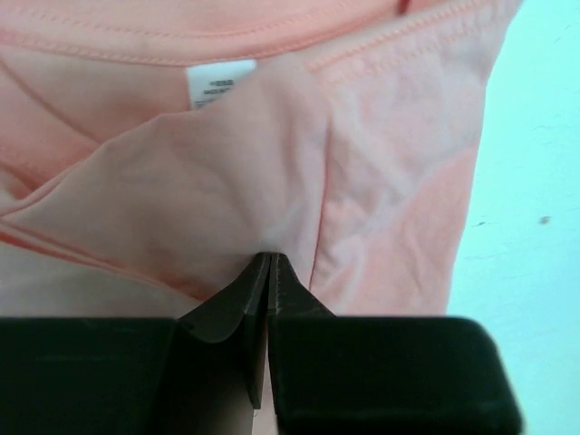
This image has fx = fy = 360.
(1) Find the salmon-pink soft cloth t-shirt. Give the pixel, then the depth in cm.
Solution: (381,181), 15.3cm
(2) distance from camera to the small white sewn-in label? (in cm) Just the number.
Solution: 12.5
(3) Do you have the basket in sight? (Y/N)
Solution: N
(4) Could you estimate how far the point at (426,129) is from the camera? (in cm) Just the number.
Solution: 15.5
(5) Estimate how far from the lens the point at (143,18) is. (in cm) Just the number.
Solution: 11.2
